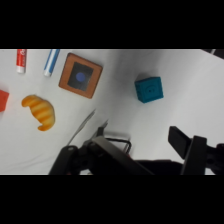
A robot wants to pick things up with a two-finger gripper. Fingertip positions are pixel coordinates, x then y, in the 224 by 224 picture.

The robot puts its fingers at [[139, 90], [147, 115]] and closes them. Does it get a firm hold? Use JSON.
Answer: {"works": false, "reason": "finger_hits_object"}

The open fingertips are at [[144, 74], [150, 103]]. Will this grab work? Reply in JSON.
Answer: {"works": true}

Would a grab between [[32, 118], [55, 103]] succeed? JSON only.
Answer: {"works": true}

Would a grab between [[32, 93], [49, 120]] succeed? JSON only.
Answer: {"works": false, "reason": "finger_hits_object"}

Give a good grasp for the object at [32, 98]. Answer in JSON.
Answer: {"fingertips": [[31, 116], [55, 106]]}

